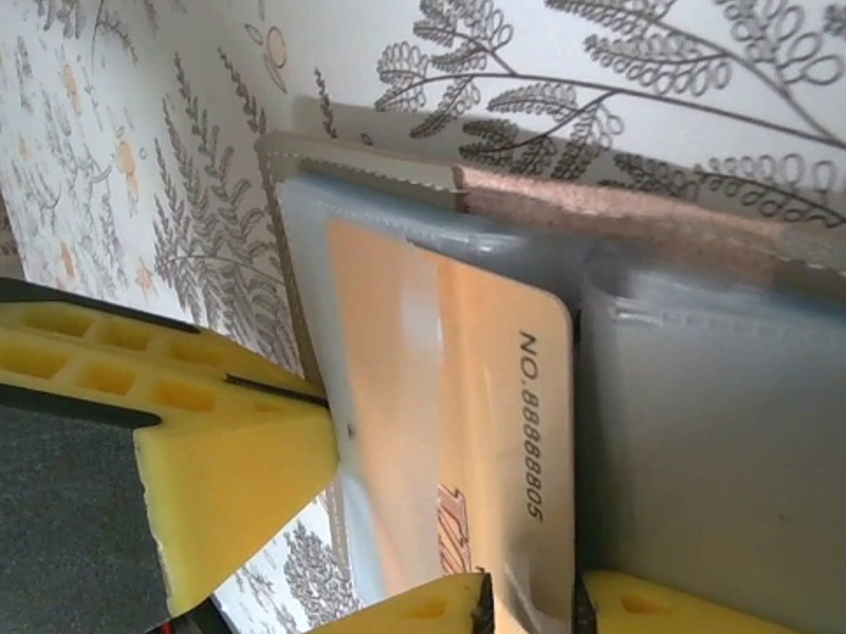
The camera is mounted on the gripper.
Is the credit card at (487, 394) less than 4 cm from the gripper's fingertips? yes
